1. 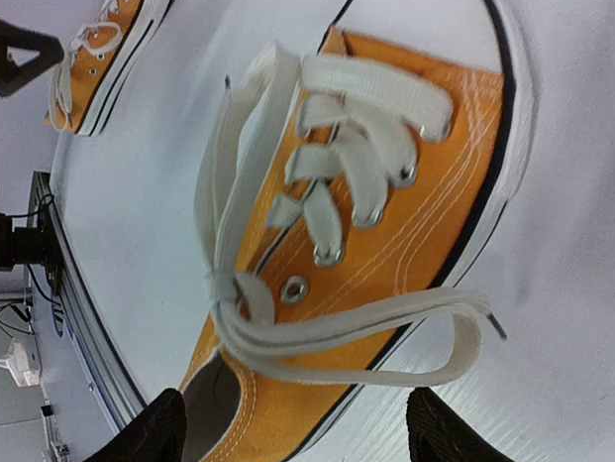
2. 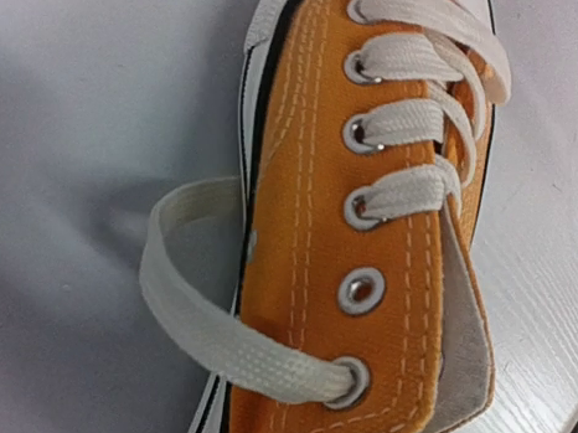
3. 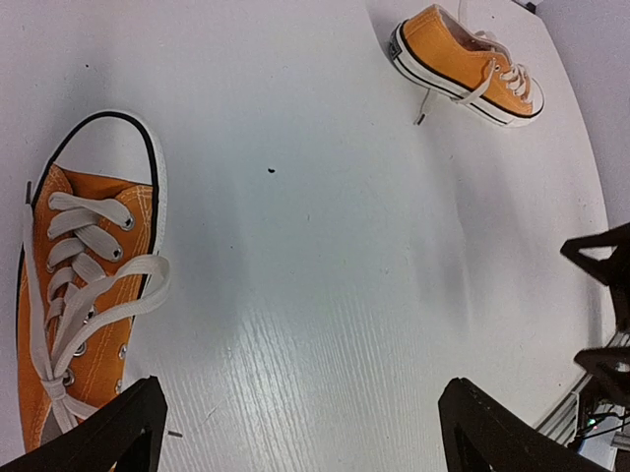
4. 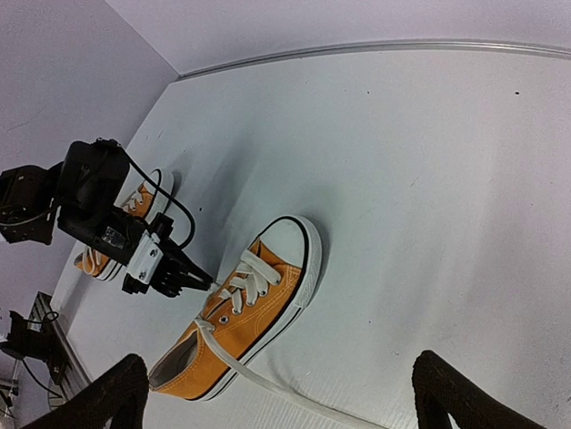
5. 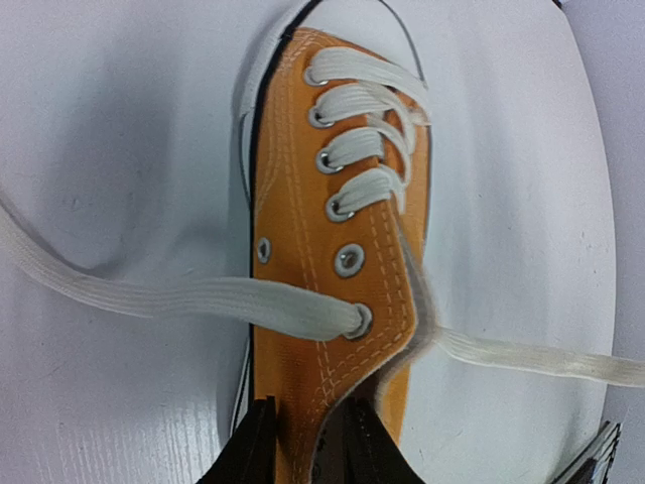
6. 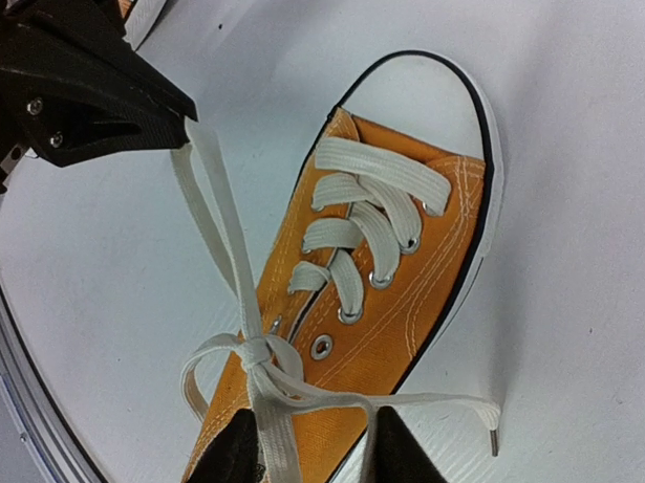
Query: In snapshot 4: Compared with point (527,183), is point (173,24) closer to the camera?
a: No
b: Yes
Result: a: No
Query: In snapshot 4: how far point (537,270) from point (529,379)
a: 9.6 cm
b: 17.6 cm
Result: a: 9.6 cm
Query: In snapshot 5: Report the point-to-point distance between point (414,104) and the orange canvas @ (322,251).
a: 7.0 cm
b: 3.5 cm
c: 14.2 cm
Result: a: 7.0 cm
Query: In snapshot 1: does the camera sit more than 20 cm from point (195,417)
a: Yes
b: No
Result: b: No
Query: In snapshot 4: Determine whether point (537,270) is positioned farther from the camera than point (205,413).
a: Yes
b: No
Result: b: No
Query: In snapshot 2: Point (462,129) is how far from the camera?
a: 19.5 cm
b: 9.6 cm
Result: b: 9.6 cm
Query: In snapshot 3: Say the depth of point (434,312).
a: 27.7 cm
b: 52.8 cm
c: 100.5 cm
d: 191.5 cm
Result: a: 27.7 cm
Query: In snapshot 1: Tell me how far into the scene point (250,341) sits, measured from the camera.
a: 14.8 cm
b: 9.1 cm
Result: b: 9.1 cm
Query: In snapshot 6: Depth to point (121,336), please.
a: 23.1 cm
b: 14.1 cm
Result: a: 23.1 cm
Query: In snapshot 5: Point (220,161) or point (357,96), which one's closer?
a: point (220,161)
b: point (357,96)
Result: b: point (357,96)
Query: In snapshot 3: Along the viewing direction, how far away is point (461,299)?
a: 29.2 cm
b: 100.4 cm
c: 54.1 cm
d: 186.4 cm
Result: a: 29.2 cm
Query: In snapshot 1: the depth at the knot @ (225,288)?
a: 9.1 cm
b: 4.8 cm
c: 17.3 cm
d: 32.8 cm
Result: a: 9.1 cm
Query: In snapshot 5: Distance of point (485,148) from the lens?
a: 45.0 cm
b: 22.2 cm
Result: b: 22.2 cm
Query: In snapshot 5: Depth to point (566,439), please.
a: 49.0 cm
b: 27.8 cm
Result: b: 27.8 cm
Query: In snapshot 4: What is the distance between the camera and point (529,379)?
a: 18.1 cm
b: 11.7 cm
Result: a: 18.1 cm
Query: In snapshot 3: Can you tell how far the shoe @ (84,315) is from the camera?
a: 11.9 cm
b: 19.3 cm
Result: a: 11.9 cm
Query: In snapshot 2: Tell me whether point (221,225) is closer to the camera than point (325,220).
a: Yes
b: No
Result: b: No
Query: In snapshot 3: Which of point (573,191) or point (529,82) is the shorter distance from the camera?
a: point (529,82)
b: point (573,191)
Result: a: point (529,82)
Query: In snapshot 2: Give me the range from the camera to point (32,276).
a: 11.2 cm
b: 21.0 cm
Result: a: 11.2 cm
